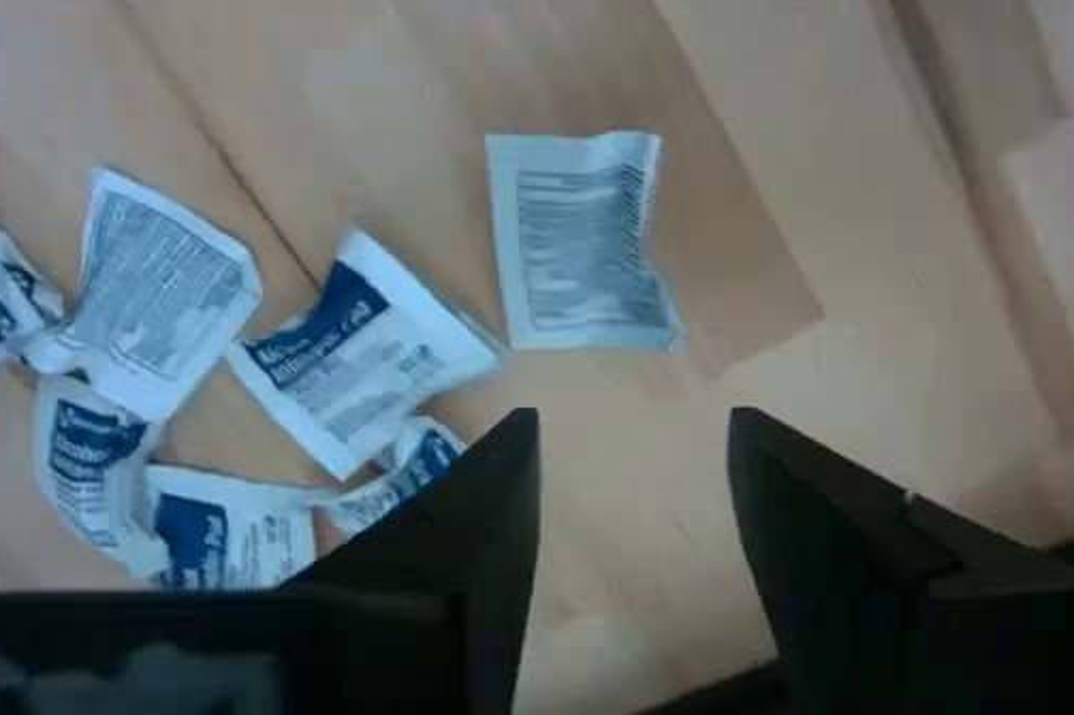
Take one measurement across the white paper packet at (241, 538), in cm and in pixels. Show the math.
Physical size ≈ 4.3 cm
Edge pixels: (154, 524), (315, 550)
Size in the image = √((315 - 154)² + (550 - 524)²) = 163 px
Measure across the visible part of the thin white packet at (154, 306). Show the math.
Physical size ≈ 3.5 cm
Edge pixels: (82, 273), (229, 341)
Size in the image = √((229 - 82)² + (341 - 273)²) = 162 px
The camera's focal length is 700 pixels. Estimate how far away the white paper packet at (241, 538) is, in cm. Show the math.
Distance = focal length · physical size / size in the image = 700 · 4.3 / 163 = 18.5 cm
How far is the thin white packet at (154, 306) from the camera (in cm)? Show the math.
Distance = focal length · physical size / size in the image = 700 · 3.5 / 162 = 15.1 cm
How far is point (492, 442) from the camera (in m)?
0.091
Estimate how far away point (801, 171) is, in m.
0.142
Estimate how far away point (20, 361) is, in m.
0.170
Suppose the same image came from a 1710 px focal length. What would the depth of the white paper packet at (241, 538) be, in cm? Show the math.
Distance = focal length · physical size / size in the image = 1710 · 4.3 / 163 = 45.1 cm
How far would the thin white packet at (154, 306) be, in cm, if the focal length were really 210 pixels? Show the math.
Distance = focal length · physical size / size in the image = 210 · 3.5 / 162 = 4.5 cm
